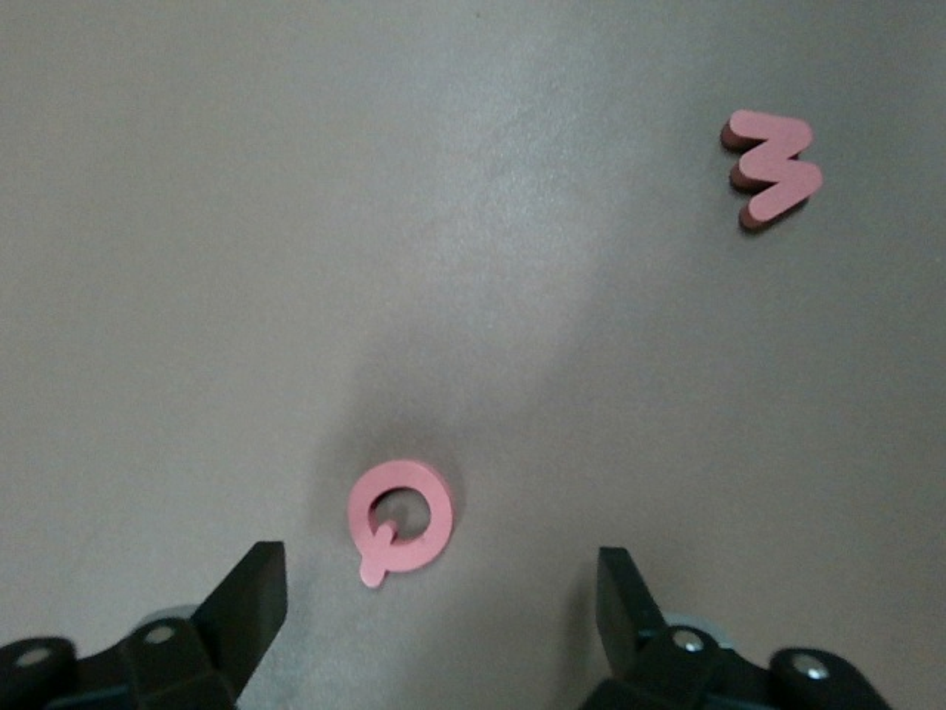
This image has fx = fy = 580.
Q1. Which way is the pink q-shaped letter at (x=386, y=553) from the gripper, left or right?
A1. Left

